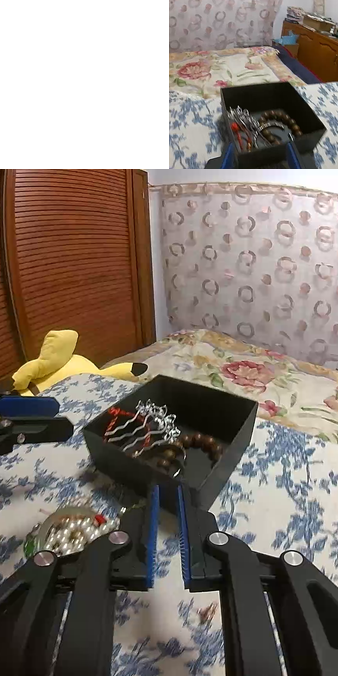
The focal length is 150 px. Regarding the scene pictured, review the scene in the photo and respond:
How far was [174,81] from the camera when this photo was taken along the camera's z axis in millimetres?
878

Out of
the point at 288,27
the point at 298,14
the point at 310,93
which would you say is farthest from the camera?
the point at 288,27

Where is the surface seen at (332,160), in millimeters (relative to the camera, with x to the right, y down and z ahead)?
(131, 121, 199)

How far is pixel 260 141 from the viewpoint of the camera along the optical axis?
22.0cm

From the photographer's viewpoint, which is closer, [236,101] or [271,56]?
[236,101]

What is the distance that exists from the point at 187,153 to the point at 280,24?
2.37 m

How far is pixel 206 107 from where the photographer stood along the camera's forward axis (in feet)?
0.94

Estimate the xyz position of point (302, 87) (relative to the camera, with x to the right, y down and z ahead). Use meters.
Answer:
(0.127, 0.007, 0.374)

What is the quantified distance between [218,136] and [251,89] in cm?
10.0

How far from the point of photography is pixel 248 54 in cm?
132.8

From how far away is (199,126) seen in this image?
0.24m

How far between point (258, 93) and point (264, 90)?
0.01m

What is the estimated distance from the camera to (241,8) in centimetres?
188.3

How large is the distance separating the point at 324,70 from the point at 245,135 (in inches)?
63.40

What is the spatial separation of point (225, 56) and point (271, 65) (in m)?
0.40

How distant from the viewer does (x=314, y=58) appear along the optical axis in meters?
1.71

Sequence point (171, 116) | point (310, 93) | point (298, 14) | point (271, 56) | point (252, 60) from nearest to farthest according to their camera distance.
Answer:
point (171, 116)
point (310, 93)
point (252, 60)
point (271, 56)
point (298, 14)

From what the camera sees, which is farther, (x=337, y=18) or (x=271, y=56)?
(x=337, y=18)

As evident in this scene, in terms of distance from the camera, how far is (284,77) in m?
1.02

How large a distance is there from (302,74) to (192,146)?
1.03m

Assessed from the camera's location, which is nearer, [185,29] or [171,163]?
[171,163]

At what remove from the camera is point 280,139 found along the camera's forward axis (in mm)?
231

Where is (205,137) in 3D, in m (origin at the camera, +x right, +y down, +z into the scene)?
(-0.080, 0.084, 0.226)
